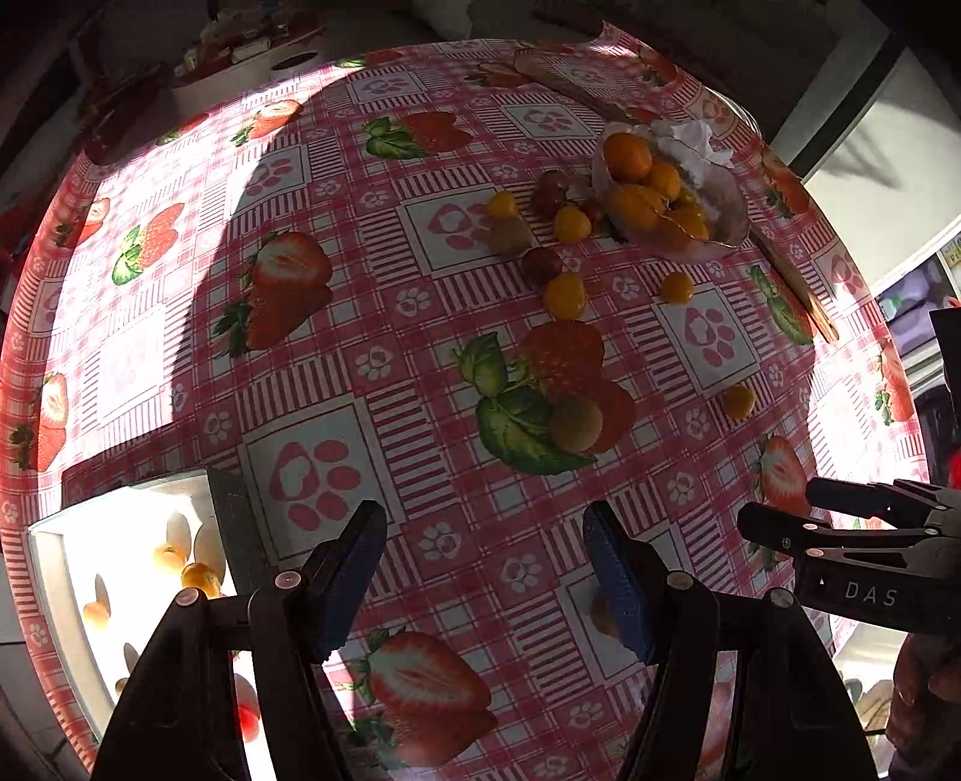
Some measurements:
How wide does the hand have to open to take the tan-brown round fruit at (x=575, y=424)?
About 2.4 cm
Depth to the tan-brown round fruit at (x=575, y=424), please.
About 16.3 cm
